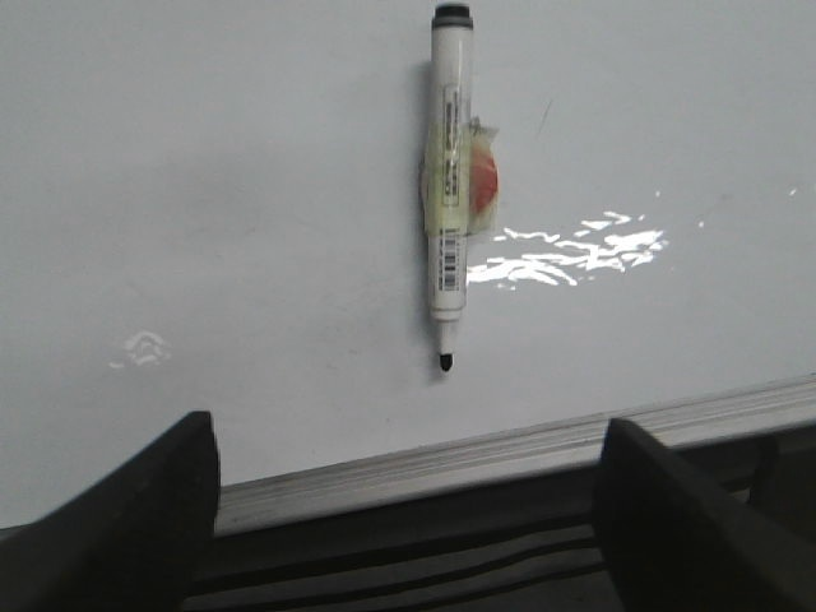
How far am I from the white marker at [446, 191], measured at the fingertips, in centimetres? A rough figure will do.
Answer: I estimate 13 cm.
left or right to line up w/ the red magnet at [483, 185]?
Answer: Going by the photo, right.
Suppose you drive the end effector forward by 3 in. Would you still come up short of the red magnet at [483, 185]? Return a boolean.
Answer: True
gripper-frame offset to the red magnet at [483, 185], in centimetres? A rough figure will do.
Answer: The fingertips will meet the red magnet at [483, 185] after a gripper-frame move of 3 cm to the right, 2 cm up and 14 cm forward.
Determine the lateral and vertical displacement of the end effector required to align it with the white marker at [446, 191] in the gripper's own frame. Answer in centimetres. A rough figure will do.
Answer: Shift 2 cm to the right and 2 cm up.
